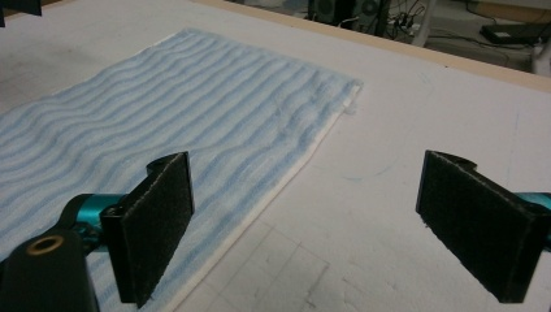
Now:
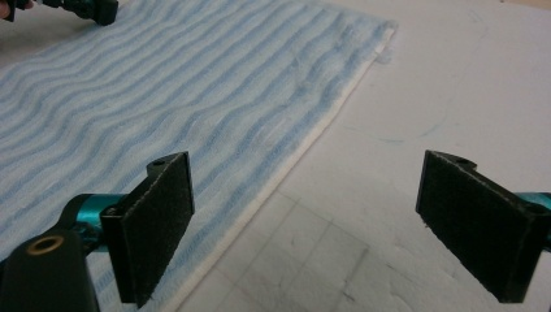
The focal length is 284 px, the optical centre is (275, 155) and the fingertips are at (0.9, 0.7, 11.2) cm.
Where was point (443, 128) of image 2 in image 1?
[394, 169]
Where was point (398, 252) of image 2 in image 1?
[351, 269]
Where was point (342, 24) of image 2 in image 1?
[317, 80]
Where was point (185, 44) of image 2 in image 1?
[185, 92]
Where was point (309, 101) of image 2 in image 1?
[289, 145]
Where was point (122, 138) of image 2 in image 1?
[129, 171]
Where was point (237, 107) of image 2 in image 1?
[228, 148]
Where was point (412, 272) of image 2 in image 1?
[362, 284]
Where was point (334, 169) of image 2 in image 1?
[305, 202]
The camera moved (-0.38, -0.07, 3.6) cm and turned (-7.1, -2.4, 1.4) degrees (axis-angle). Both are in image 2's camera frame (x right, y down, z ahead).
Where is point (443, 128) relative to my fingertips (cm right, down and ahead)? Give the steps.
Same point in image 1: (394, 169)
Lens distortion: small
Without the rotation = (394, 169) rotated by (7.1, 2.4, -1.4) degrees = (408, 131)
Parallax in x = 408 - 443 = -35 px
Pixels from centre = 408 - 275 = 133 px
Depth = (focal length · move right - pixels from centre · move ahead) / parallax = (284 · (-0.38) - 133 · 3.6) / (-35) = (-107.92 - 478.8) / (-35) = -586.72 / (-35) = 16.8 cm
Right of the camera ≈ 10.1 cm
Down from the camera ≈ -1.7 cm
From the fingertips = (right, down, depth) - fingertips = (10.1, -1.7, 16.8) - (0.9, 0.7, 11.2) = (9.2, -2.4, 5.6) cm
If I closed now, would that point be between the fingertips? no
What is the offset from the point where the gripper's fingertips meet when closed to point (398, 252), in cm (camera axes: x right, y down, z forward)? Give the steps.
Same point in image 1: (351, 269)
Lens distortion: small
Without the rotation = (351, 269) rotated by (7.1, 2.4, -1.4) degrees = (363, 229)
Parallax in x = 363 - 398 = -35 px
Pixels from centre = 363 - 275 = 88 px
Depth = (focal length · move right - pixels from centre · move ahead) / parallax = (284 · (-0.38) - 88 · 3.6) / (-35) = (-107.92 - 316.8) / (-35) = -424.72 / (-35) = 12.1 cm
Right of the camera = (x - centre x) · depth / focal length = (398 - 275) · 12.1 / 284 = 5.2 cm
Down from the camera = (y - centre y) · depth / focal length = (252 - 155) · 12.1 / 284 = 4.1 cm
From the fingertips = (right, down, depth) - fingertips = (5.2, 4.1, 12.1) - (0.9, 0.7, 11.2) = (4.3, 3.4, 0.9) cm
If I closed now, would that point be between the fingertips? no
